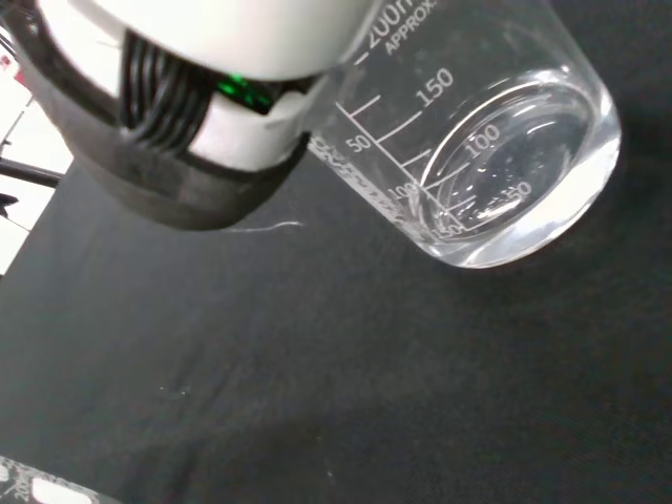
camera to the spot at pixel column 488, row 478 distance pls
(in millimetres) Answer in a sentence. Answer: The camera is separated from the spot at pixel column 488, row 478 by 138 mm.
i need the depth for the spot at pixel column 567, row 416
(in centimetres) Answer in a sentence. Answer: The camera is separated from the spot at pixel column 567, row 416 by 13.4 cm.
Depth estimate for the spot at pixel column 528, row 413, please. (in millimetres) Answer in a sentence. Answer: The depth of the spot at pixel column 528, row 413 is 140 mm.
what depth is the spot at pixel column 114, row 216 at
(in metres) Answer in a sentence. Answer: The z-distance from the camera to the spot at pixel column 114, row 216 is 0.475 m.
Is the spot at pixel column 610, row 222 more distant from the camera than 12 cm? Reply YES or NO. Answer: YES
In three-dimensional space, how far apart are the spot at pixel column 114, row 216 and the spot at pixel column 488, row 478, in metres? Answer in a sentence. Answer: A straight line from the spot at pixel column 114, row 216 to the spot at pixel column 488, row 478 would be 0.397 m long.
